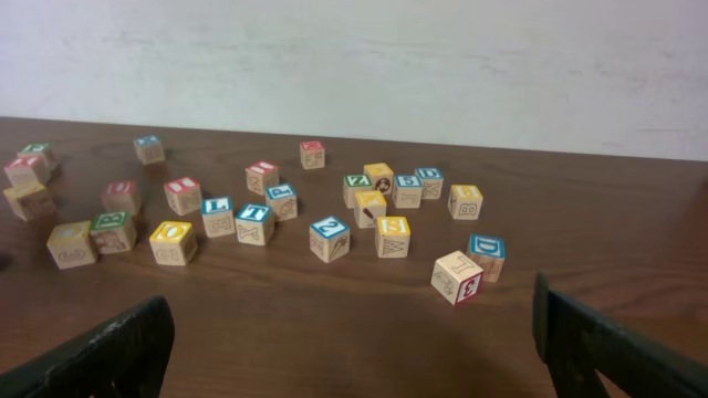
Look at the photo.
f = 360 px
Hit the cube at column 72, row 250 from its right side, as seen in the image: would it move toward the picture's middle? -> no
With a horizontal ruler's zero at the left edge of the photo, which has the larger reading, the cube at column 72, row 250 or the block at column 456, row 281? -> the block
